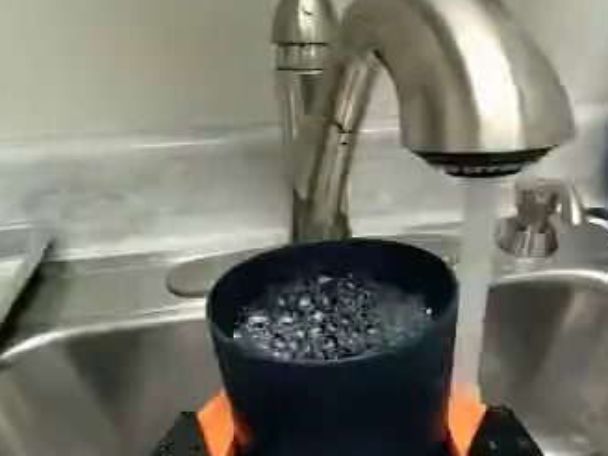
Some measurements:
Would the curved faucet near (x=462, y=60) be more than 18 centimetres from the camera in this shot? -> No
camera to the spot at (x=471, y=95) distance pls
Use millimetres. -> About 134 millimetres.
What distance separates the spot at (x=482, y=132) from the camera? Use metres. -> About 0.129 metres from the camera.
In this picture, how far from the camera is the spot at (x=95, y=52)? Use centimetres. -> Estimated at 40.7 centimetres.
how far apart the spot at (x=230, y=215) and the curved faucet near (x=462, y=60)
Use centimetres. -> 33.2 centimetres or so.
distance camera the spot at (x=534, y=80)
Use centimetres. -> Its depth is about 13.3 centimetres.
